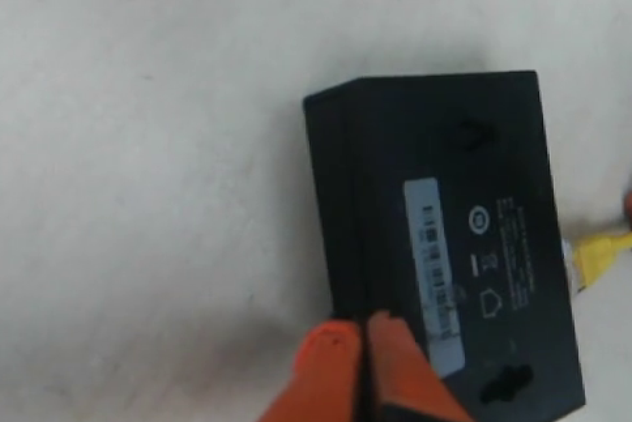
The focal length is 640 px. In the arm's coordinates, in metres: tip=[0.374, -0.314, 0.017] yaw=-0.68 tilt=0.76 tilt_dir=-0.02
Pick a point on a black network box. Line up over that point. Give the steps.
Black network box: pixel (434, 177)
Going straight down, the gripper lands at: (316, 346)
Gap right in the image ≈ 0.011 m
Gap up in the image ≈ 0.034 m
Image right, in the arm's axes = (cos(yaw), sin(yaw)) = (cos(-0.68), sin(-0.68)) = (0.778, -0.629)
Image up, in the arm's axes = (-sin(yaw), cos(yaw)) = (0.629, 0.778)
Move = gap right · image right + gap up · image up = 0.011 · (0.778, -0.629) + 0.034 · (0.629, 0.778) = (0.030, 0.020) m
Target = tip + move = (0.374, -0.314) + (0.030, 0.020) = (0.404, -0.294) m
Distance to move = √(0.030² + 0.020²) = 0.036 m
Lined up to begin with (within 0.02 m)? 0.036 ≥ 0.02, so no
